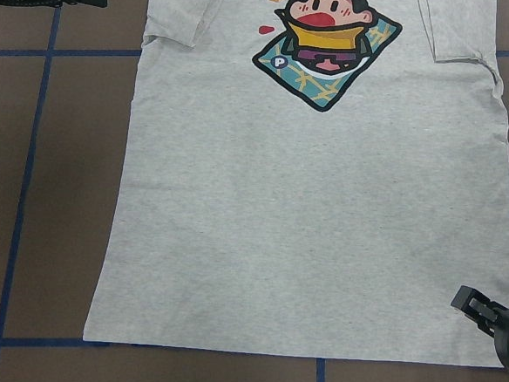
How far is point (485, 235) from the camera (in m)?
0.81
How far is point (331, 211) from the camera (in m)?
0.82
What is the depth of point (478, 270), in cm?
78.9
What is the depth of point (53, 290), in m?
0.77
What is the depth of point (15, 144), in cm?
84.7
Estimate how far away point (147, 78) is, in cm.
87.6
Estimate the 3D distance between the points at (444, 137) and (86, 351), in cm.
53.8
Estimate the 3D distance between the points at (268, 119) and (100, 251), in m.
0.28
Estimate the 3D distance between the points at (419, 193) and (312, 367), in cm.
26.1
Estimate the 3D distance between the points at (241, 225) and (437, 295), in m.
0.27
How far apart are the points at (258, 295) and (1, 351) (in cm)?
32.0
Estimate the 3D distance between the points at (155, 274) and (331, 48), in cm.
39.7
